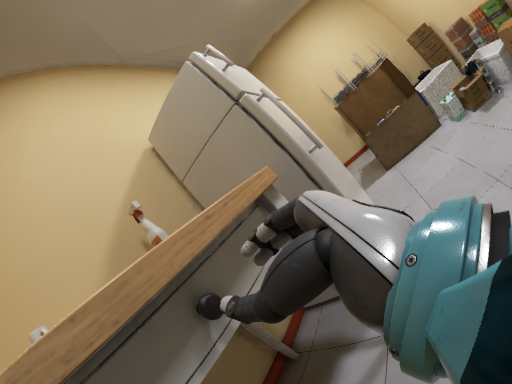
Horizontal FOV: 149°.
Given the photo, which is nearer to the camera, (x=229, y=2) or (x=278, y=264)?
(x=278, y=264)

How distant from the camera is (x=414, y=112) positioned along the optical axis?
4.297 ft

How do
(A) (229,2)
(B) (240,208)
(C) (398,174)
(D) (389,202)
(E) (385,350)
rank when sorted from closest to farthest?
(B) (240,208), (E) (385,350), (D) (389,202), (C) (398,174), (A) (229,2)

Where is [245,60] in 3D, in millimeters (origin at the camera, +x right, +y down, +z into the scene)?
(-190, -2381, 2972)

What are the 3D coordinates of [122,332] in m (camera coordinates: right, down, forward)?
(-0.139, 0.147, 0.131)

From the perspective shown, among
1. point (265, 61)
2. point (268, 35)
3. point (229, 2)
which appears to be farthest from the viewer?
point (265, 61)

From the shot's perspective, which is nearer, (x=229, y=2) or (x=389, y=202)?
(x=389, y=202)

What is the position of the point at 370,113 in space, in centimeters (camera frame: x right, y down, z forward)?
(137.7, -94.4, 193.2)

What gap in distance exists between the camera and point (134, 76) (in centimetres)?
139.0

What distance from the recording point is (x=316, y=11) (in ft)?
7.505

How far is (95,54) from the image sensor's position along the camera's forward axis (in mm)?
1006

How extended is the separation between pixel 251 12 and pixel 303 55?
1239 millimetres

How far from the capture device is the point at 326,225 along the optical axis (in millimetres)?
86

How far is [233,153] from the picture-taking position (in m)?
0.834

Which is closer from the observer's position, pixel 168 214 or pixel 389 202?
pixel 168 214

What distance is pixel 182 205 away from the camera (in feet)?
3.267

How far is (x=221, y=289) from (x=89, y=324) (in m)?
0.178

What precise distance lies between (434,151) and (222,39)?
2.833 metres

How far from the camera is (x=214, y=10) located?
1.542m

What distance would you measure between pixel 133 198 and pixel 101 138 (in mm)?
451

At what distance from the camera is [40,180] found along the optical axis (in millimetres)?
483

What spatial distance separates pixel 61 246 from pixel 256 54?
151.47 inches

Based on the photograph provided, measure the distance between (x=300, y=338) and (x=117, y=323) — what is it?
42.06 inches
